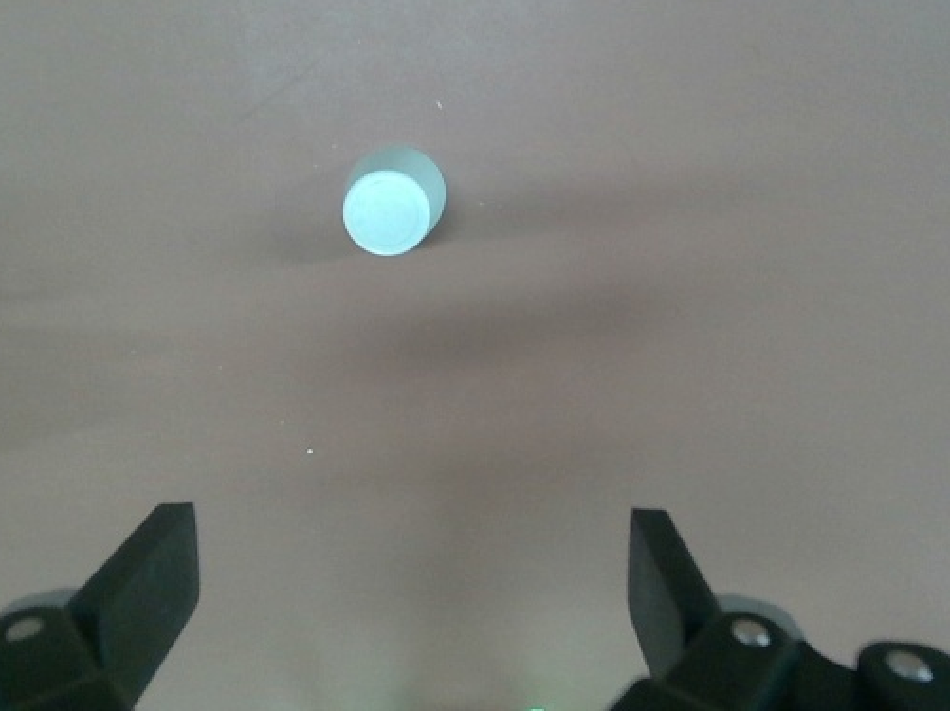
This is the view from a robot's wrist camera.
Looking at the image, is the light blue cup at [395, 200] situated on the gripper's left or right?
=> left
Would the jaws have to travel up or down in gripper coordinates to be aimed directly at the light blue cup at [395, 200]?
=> up
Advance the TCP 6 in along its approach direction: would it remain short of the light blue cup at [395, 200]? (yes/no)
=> yes
